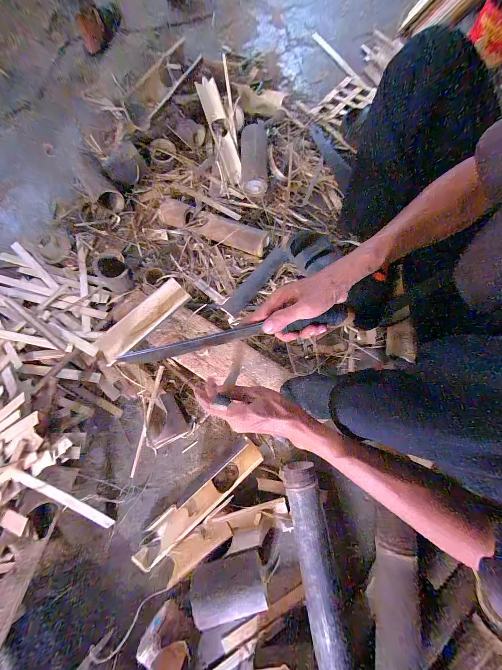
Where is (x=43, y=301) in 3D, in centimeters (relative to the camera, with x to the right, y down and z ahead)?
(-52.8, -9.0, 60.7)

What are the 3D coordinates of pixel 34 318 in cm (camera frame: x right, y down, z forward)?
(-52.7, -4.4, 58.2)

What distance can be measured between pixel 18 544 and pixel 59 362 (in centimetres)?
35.8

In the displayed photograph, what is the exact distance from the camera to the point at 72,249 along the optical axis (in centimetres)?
65.5

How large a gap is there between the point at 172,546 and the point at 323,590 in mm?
292

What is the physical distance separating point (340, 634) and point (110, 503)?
49.2 cm

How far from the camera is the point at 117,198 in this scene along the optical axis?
655 mm

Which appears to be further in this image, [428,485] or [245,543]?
[245,543]

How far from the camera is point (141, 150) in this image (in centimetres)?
66.0

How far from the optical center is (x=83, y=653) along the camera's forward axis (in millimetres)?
444

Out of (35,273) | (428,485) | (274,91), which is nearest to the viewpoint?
(428,485)

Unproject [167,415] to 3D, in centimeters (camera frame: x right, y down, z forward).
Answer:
(-18.6, 17.5, 53.6)

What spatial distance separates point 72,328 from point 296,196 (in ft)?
2.267

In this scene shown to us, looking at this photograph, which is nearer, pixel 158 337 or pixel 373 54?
pixel 158 337

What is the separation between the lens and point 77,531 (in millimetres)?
519

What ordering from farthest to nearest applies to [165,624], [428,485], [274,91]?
[274,91] > [165,624] > [428,485]

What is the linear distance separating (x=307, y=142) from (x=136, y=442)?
95.9 centimetres

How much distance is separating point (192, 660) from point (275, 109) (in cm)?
133.9

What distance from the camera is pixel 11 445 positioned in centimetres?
47.6

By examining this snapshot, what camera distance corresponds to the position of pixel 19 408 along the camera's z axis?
49.6cm

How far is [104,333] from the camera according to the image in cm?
56.0

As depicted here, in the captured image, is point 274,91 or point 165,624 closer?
point 165,624

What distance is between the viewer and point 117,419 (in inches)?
22.60
